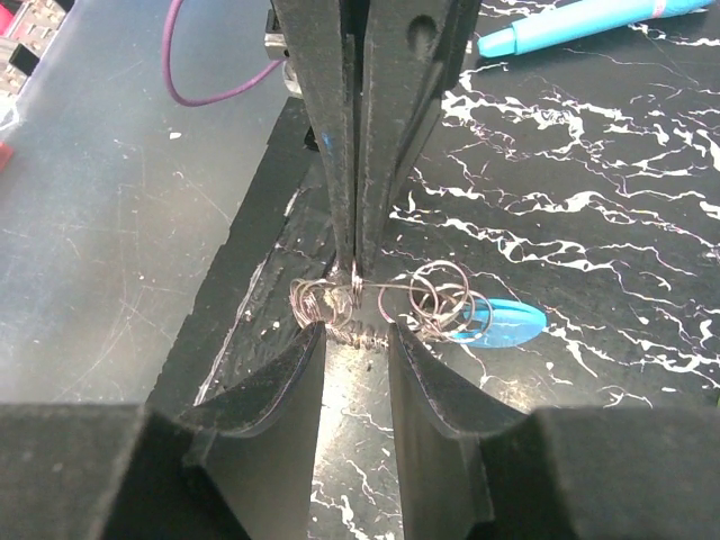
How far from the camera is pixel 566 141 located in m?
0.435

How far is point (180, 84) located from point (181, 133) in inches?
2.74

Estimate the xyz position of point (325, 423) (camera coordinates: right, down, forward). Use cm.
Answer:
(-3.2, 13.9, 41.0)

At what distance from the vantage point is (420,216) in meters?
0.443

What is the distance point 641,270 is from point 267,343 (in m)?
0.357

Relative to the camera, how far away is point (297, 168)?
1.582 ft

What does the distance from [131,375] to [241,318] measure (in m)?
0.132

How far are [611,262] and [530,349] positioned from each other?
4.31 inches

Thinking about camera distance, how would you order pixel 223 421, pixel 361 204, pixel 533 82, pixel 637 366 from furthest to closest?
pixel 533 82 → pixel 637 366 → pixel 361 204 → pixel 223 421

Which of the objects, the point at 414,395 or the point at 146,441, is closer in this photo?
the point at 146,441

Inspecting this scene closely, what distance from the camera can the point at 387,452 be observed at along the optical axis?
39.4cm

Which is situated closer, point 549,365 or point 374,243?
point 374,243

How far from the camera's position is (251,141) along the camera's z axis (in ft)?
1.648

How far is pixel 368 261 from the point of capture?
15.0 cm

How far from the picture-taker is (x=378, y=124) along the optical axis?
126 millimetres

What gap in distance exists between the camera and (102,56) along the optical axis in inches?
22.89

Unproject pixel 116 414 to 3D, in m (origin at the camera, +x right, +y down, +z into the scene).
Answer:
(-0.019, 0.011, 0.033)
